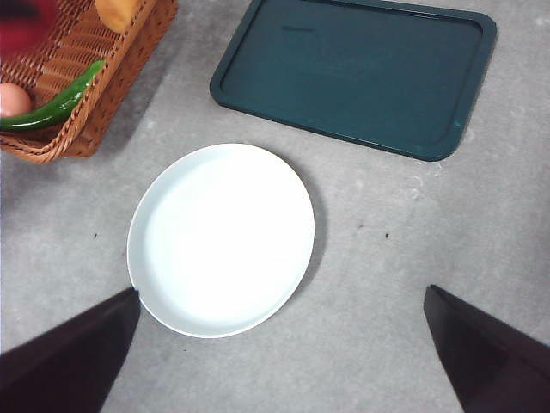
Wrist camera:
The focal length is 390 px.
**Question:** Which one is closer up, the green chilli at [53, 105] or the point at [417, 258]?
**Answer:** The point at [417, 258].

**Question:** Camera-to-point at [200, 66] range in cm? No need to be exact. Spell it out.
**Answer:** Forty-six centimetres.

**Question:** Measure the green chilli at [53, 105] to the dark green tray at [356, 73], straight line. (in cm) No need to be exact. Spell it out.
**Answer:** Thirty-two centimetres.

